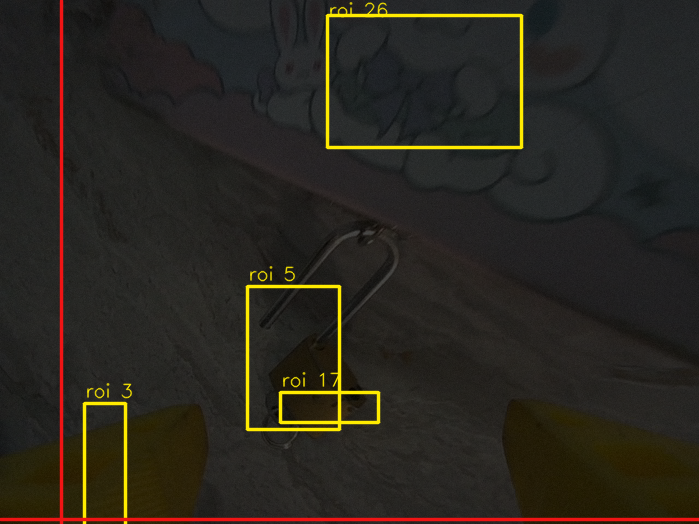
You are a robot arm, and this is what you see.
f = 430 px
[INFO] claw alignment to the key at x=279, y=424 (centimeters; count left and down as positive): +2.9, +5.8
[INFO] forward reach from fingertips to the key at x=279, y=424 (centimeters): 5.6
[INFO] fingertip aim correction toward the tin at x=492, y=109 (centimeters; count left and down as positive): -2.5, -6.4
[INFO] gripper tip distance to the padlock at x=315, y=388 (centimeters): 5.7
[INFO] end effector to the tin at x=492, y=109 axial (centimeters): 1.4
